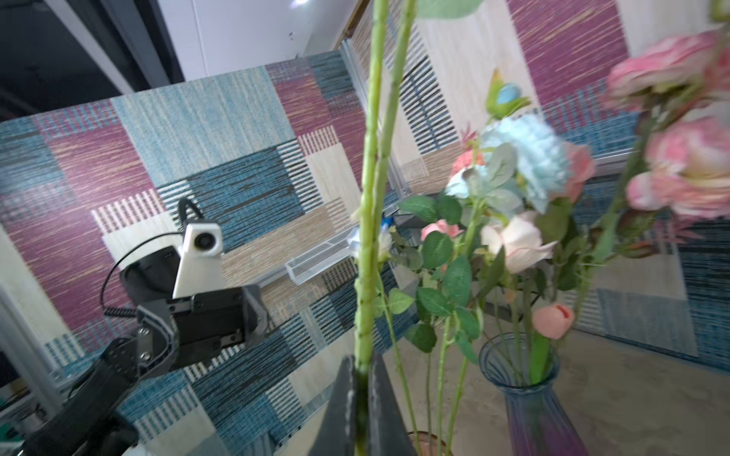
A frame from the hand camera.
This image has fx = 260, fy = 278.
Depth order question: does the point at (x=213, y=379) come after the point at (x=497, y=87) going away from the camera?
A: No B: Yes
B: Yes
Which is farther out, the point at (x=649, y=294) or the point at (x=178, y=428)?
A: the point at (x=649, y=294) B: the point at (x=178, y=428)
B: the point at (x=178, y=428)
Given the point at (x=472, y=192) and the point at (x=284, y=63), return the one closer to the camera.
A: the point at (x=472, y=192) B: the point at (x=284, y=63)
A: the point at (x=472, y=192)
Camera distance of the point at (x=582, y=245)?
A: 53.3 cm B: 12.9 cm C: 26.3 cm
C: 26.3 cm
